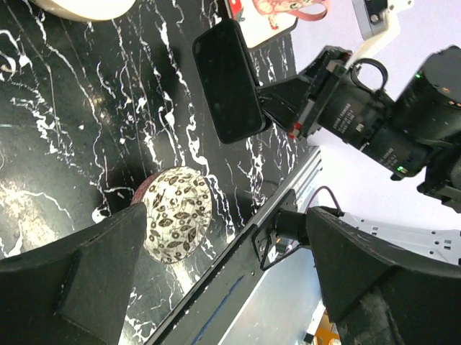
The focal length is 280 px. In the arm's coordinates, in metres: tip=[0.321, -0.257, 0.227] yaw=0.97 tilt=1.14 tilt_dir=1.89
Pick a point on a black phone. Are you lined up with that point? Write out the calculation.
Black phone: pixel (225, 65)
Spot straight below the gripper: (57, 185)
Error right in the image: about 0.160 m
Error up in the image: about 0.145 m
Image right, in the arm's axes = (cos(yaw), sin(yaw)) = (cos(0.97), sin(0.97)) = (0.565, 0.825)
Image up, in the arm's axes = (-sin(yaw), cos(yaw)) = (-0.825, 0.565)
Move = error right * image right + error up * image up = 0.160 * (0.565, 0.825) + 0.145 * (-0.825, 0.565) = (-0.029, 0.214) m
Goal = tip + move = (0.321, -0.257) + (-0.029, 0.214) = (0.292, -0.043) m
Distance to move = sqrt((-0.029)^2 + 0.214^2) = 0.216 m
Lined up (within 0.02 m)? 0.216 >= 0.02, so no
